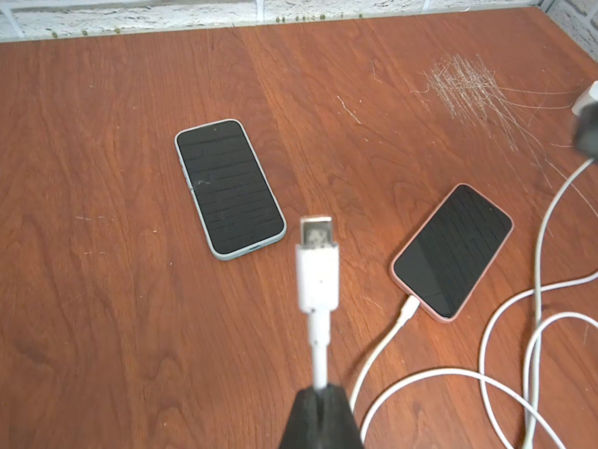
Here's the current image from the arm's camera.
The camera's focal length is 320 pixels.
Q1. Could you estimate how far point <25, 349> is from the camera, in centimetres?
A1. Roughly 25.9 centimetres from the viewpoint.

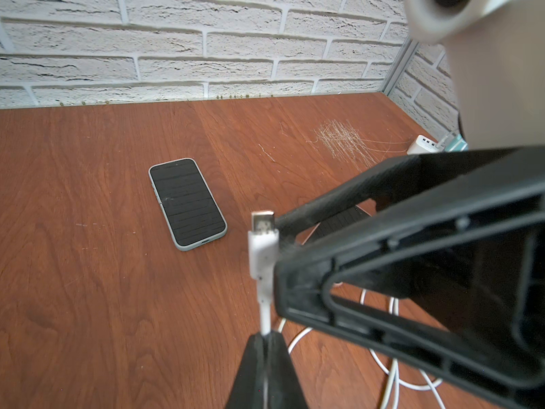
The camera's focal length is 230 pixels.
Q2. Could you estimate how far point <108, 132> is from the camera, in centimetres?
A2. Roughly 39.2 centimetres from the viewpoint.

